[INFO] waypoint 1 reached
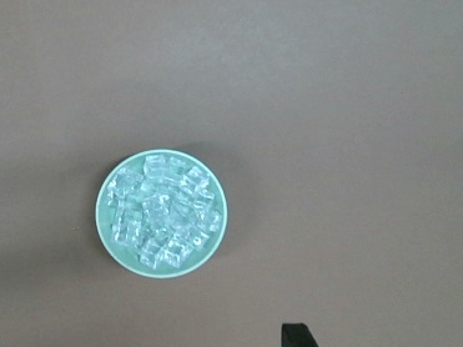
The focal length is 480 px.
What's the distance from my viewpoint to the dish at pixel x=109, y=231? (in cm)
49.4 cm
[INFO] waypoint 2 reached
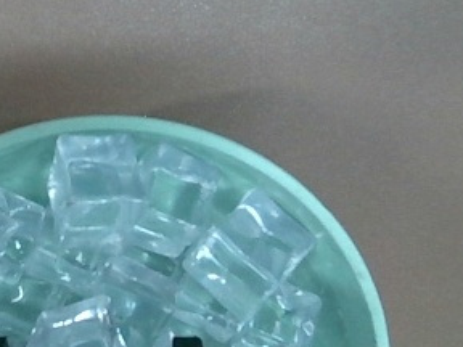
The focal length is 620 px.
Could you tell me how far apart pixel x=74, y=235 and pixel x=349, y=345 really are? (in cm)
7.5 cm
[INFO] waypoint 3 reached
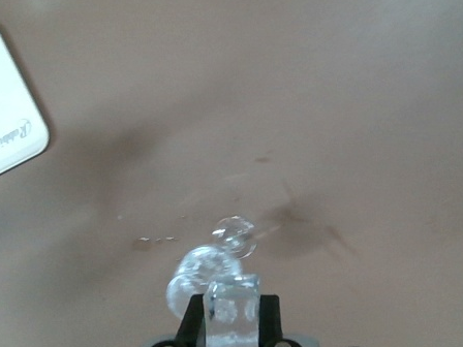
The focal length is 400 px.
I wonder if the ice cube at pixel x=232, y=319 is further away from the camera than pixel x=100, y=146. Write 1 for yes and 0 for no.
0
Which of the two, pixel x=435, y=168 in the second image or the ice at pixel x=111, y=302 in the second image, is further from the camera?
pixel x=435, y=168 in the second image
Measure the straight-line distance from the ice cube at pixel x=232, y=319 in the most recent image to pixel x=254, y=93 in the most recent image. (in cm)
45.9 cm
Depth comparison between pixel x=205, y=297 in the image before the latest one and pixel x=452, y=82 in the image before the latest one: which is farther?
pixel x=452, y=82 in the image before the latest one
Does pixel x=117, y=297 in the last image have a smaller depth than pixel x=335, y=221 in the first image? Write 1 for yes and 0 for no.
0
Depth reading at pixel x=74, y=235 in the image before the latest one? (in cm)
15.7 cm
